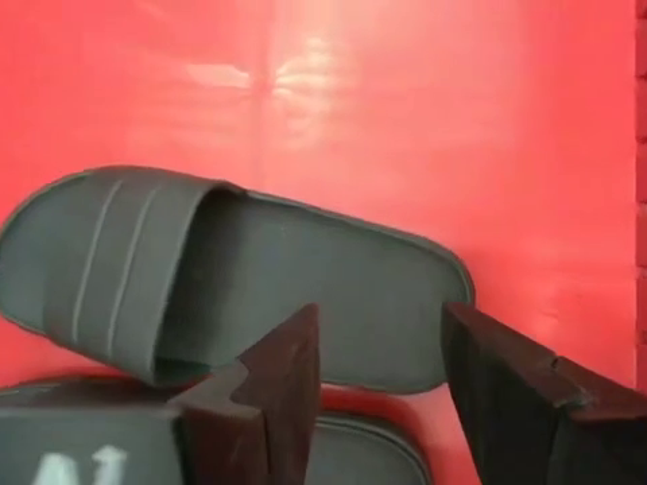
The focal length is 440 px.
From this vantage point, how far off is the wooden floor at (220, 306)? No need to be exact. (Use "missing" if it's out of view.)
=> missing
distance camera the red floor at (316, 148)
No need to be exact. (Use "missing" if it's out of view.)
=> The camera is 24 centimetres from the red floor at (316, 148).
